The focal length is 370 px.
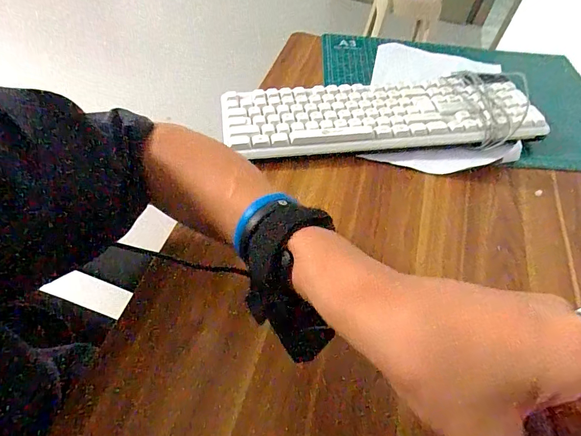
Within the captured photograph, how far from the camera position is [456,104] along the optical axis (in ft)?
1.67

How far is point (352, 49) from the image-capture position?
2.034ft

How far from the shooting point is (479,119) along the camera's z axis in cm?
49.1

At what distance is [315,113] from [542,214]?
1.002ft

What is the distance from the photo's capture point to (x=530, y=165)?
0.49 m

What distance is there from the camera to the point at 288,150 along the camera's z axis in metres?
0.45

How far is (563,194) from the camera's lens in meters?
0.47

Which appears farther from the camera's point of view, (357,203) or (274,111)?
(274,111)

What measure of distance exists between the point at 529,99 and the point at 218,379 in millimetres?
534

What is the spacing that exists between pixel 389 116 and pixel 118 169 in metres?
0.35

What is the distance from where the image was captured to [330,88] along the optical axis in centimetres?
51.9

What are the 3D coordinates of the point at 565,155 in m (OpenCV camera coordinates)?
(0.380, -0.086, 0.509)

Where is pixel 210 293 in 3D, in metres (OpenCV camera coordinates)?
(-0.074, 0.069, 0.341)

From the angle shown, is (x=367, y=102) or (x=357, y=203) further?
(x=367, y=102)

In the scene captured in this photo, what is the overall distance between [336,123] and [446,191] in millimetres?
161

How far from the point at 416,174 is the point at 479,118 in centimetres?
12.9

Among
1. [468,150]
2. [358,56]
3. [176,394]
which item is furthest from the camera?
[358,56]

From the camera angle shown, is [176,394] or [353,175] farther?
[353,175]

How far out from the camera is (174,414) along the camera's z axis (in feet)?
1.01

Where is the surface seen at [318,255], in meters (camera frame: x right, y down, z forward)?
(0.016, 0.021, 0.205)

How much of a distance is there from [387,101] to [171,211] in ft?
1.11

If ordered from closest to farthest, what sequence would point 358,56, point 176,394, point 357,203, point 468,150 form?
point 176,394 → point 357,203 → point 468,150 → point 358,56

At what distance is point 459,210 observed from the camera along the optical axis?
1.461ft
